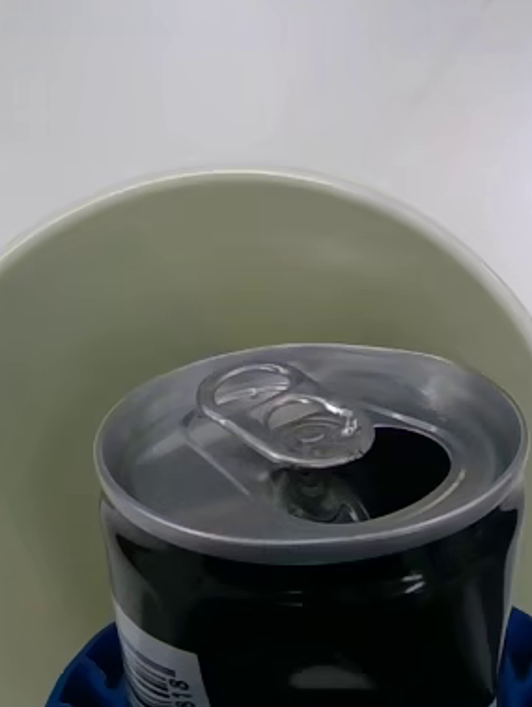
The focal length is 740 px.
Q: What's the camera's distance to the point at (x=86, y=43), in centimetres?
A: Somewhere near 54.2 centimetres.
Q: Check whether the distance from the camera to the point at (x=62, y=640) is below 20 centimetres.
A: No
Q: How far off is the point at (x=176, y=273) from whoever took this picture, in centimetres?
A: Somewhere near 28.6 centimetres.
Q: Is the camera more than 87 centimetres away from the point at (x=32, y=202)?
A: No
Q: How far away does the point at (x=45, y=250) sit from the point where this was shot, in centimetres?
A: Around 24.4 centimetres.
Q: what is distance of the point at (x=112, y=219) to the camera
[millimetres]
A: The camera is 249 millimetres from the point at (x=112, y=219).
